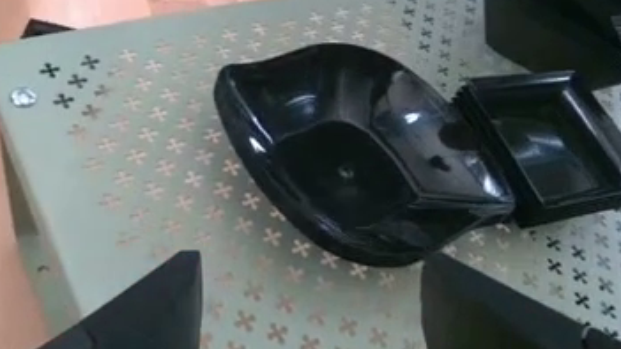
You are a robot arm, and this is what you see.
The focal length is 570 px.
Taken left-right from the claw, the square plate @ x=549, y=140 is located 113 millimetres right.
The left-right offset of the wavy plate @ x=363, y=167 with respect to the end effector is 27 millimetres right.
In the gripper's forward direction, the gap from the tips to the square plate @ x=549, y=140 measures 137 millimetres.
